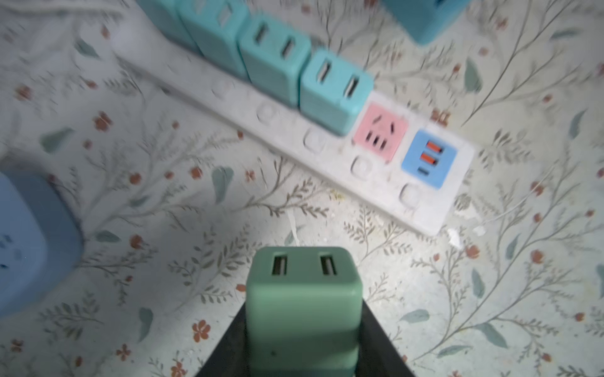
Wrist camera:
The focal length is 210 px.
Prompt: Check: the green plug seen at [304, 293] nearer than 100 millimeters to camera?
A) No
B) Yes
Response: B

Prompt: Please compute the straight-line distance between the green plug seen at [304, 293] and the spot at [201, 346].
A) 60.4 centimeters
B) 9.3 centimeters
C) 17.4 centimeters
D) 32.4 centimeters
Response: C

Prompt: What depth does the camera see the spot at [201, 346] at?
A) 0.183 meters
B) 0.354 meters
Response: A

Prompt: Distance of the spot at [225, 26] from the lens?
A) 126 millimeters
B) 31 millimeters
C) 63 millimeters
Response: A

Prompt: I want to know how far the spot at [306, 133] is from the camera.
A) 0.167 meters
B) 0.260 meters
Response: A

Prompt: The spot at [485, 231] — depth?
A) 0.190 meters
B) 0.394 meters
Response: A

